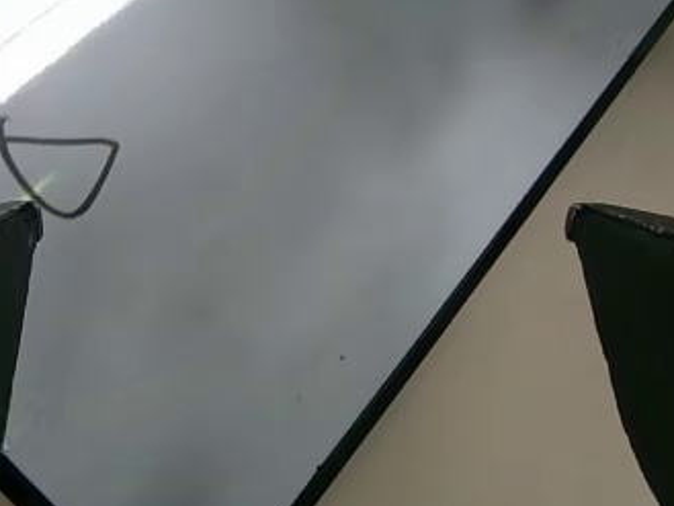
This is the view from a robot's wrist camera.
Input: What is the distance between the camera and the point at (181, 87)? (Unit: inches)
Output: I'd say 6.8 in.
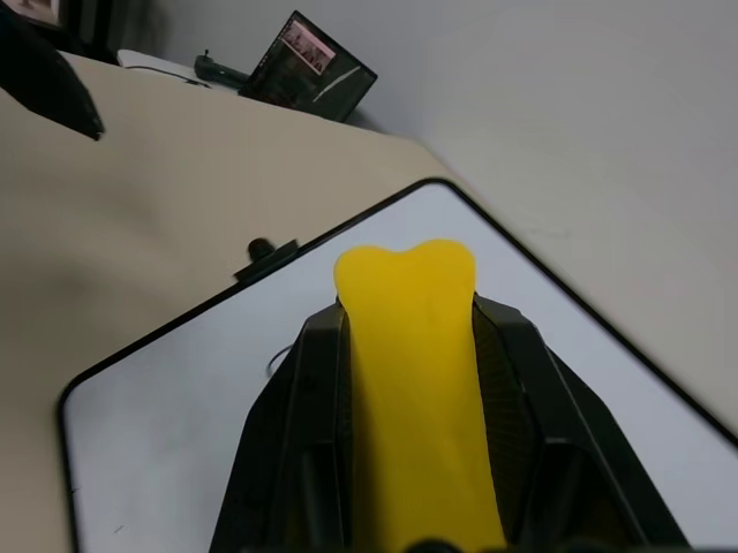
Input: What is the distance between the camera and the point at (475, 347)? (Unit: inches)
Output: I'd say 3.6 in.
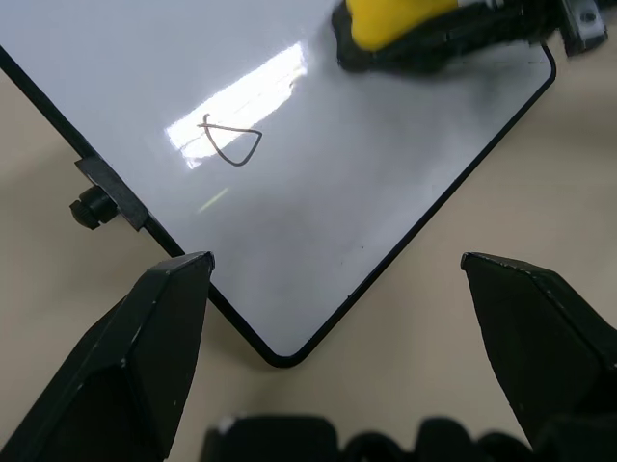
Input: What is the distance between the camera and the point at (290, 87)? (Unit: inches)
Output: I'd say 6.5 in.
